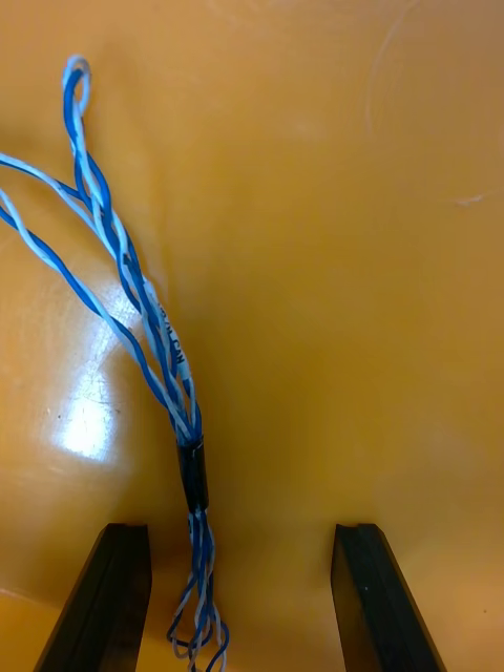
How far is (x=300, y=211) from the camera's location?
0.244 feet

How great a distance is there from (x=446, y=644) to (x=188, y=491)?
3.45 inches

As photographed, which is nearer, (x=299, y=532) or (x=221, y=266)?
(x=221, y=266)

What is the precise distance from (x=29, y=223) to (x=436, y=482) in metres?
0.101

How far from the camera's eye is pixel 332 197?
0.073 m

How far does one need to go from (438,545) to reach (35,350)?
104mm

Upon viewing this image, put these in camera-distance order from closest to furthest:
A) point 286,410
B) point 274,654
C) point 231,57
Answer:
point 231,57 → point 286,410 → point 274,654

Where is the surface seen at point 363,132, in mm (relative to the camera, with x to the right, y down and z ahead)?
(20, -34, 69)

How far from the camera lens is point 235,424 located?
91mm

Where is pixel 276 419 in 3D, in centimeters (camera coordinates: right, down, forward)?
(0.7, 1.8, 9.0)

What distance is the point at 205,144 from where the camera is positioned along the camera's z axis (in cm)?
7.1

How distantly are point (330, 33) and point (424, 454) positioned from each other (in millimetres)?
83

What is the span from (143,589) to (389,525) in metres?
0.060

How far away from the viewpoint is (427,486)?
0.094 meters

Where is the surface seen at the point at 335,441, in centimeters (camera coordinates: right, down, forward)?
(2.0, 2.3, 9.1)

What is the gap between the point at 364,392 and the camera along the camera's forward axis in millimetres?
87

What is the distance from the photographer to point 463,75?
6.5cm

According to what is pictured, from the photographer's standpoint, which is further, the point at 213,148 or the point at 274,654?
the point at 274,654

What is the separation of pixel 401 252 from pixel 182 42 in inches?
2.02

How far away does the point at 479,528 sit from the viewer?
9.8 centimetres

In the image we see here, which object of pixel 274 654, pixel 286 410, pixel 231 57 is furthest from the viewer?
pixel 274 654

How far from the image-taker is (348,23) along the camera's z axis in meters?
0.064
